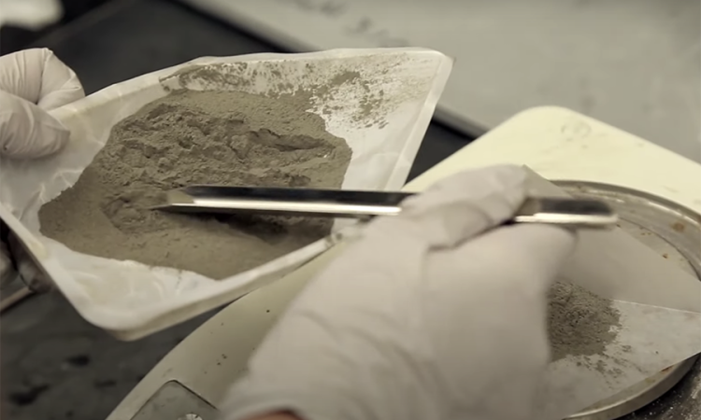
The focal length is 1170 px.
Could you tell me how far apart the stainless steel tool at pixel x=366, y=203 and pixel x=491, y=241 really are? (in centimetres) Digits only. 4.7
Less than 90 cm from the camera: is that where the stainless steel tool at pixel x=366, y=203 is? yes
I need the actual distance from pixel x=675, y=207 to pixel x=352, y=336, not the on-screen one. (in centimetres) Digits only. 21.2
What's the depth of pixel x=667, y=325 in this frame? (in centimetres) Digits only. 46.0
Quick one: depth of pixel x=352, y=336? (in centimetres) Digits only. 37.5
